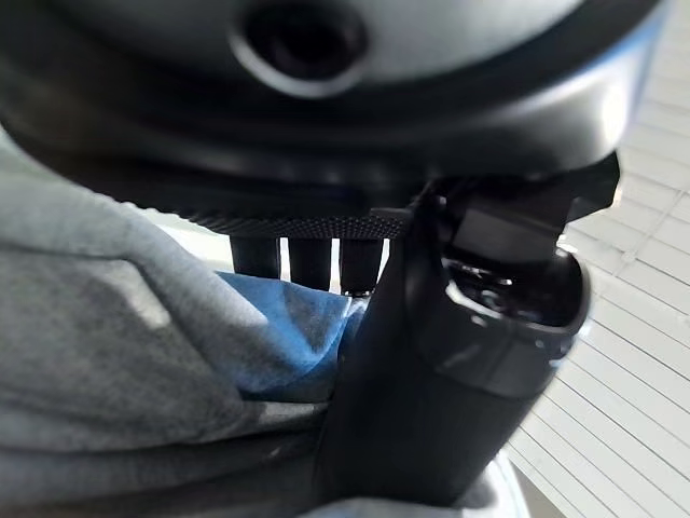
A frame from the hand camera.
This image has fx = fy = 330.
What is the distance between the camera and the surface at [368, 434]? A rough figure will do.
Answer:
Its depth is about 8 cm.
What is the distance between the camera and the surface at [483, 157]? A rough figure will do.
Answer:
Its depth is about 5 cm.
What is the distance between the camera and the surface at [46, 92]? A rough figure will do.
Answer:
Its depth is about 5 cm.
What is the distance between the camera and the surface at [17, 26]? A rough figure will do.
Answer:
Its depth is about 4 cm.
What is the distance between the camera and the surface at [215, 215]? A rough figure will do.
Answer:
Its depth is about 7 cm.
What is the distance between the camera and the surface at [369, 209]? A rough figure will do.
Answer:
Its depth is about 7 cm.
